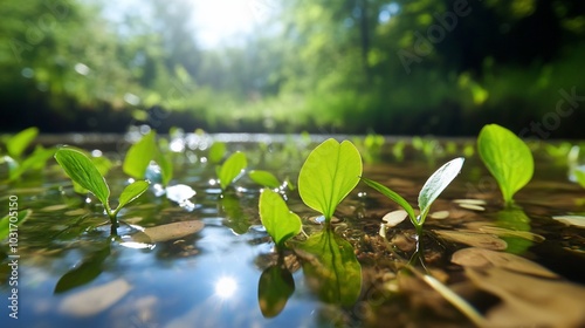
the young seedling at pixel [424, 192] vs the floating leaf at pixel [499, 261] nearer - The floating leaf
